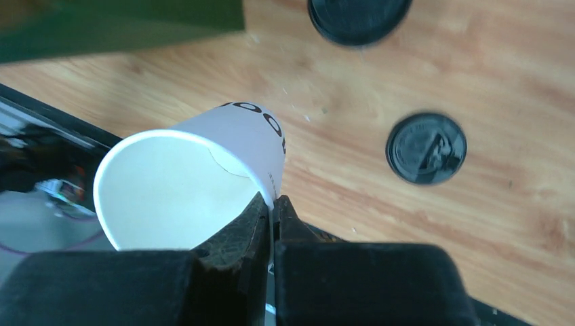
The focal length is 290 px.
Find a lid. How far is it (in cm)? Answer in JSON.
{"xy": [426, 149], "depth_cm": 34.4}
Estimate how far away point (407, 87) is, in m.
0.35
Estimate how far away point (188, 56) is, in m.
0.42
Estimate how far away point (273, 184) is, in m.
0.13
